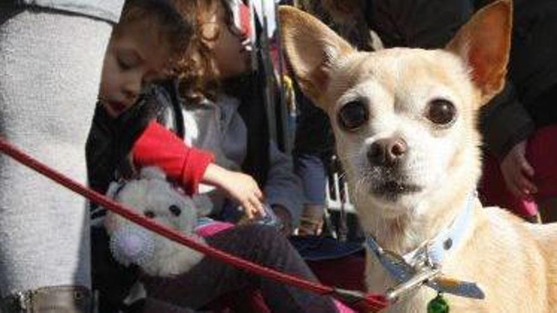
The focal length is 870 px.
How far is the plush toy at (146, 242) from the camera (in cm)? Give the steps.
Edges: (158, 168), (158, 276)
Actual size ~ 29.0 cm
Apparent size = 276 - 168 = 108 px
Distance from the camera = focal length * actual size / apparent size = 870 * 29.0 / 108 = 233.6 cm
